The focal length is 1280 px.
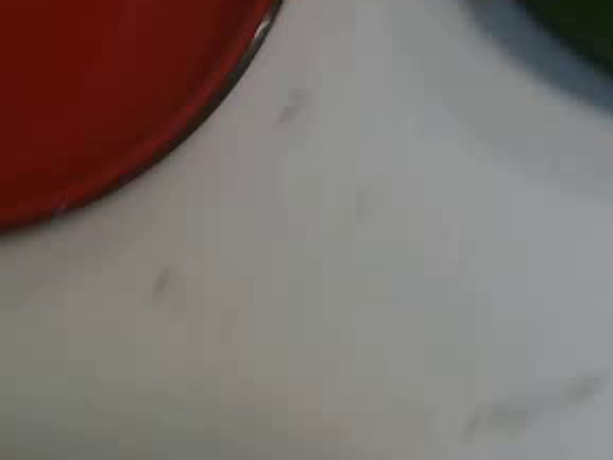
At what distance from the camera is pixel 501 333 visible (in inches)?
16.83

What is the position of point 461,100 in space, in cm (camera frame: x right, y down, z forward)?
(5.3, -4.4, 44.0)

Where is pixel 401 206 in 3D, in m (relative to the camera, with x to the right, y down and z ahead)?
(0.033, -0.008, 0.437)

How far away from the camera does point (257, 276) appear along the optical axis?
44.0 centimetres

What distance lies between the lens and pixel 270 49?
450 mm

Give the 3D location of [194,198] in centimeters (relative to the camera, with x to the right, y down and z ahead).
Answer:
(-3.9, -1.1, 44.6)

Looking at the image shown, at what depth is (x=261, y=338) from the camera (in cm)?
43.7

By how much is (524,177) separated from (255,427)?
125 millimetres

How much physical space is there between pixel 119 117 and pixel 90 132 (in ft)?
0.04

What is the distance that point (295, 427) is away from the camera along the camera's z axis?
1.415 feet

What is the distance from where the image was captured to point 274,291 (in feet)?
1.44

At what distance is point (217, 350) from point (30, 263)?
7.2cm

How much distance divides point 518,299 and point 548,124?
0.06 m

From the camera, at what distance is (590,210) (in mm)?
430

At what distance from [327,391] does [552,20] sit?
0.14m

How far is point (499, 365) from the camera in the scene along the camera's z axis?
1.398 feet

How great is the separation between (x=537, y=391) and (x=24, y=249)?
18.3 centimetres

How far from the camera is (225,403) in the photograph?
435 millimetres
